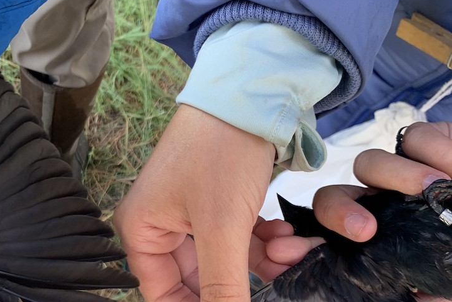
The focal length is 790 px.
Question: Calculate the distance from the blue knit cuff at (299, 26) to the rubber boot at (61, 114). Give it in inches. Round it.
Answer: They're about 15 inches apart.

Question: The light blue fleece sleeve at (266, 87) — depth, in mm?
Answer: Looks like 473 millimetres.

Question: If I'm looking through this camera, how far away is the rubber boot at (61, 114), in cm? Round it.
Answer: Approximately 80 centimetres.

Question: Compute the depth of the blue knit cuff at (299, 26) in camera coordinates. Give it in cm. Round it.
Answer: It's 47 centimetres away.

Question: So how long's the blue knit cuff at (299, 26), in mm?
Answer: Looks like 95 millimetres.

